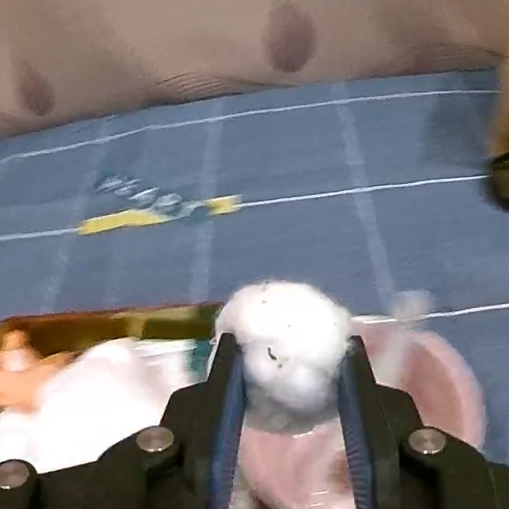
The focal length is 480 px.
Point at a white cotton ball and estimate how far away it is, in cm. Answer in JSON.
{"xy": [291, 330], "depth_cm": 10.9}
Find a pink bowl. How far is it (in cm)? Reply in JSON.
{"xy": [291, 482], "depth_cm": 16.8}
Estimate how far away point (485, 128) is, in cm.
41.7
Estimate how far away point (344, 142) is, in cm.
42.1
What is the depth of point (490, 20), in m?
0.445
